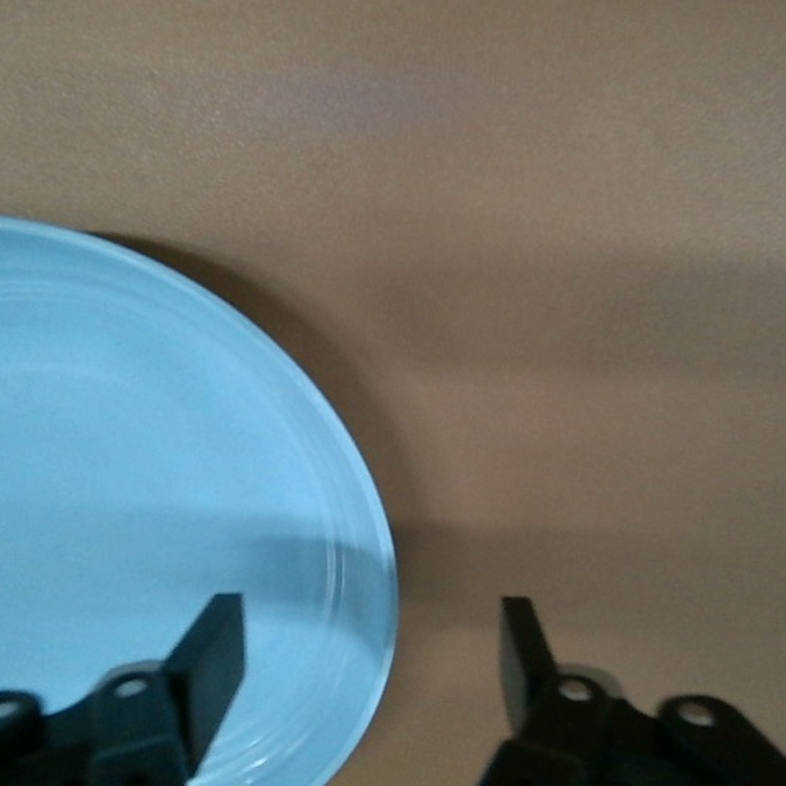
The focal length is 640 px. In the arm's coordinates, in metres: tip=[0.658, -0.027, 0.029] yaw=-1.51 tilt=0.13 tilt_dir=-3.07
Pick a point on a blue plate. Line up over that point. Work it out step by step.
Blue plate: pixel (87, 492)
Going straight down, the gripper lands at: (379, 596)
Offset right in the picture ≈ -0.085 m
Offset up in the picture ≈ 0.027 m
Picture right, in the arm's axes = (cos(yaw), sin(yaw)) = (cos(-1.51), sin(-1.51)) = (0.061, -0.998)
Picture up, in the arm's axes = (-sin(yaw), cos(yaw)) = (0.998, 0.061)
Move = offset right · picture right + offset up · picture up = -0.085 · (0.061, -0.998) + 0.027 · (0.998, 0.061) = (0.022, 0.086) m
Goal = tip + move = (0.658, -0.027) + (0.022, 0.086) = (0.680, 0.059) m
Distance to move = √(0.022² + 0.086²) = 0.089 m
Lined up already (within 0.02 m)? 0.089 ≥ 0.02, so no
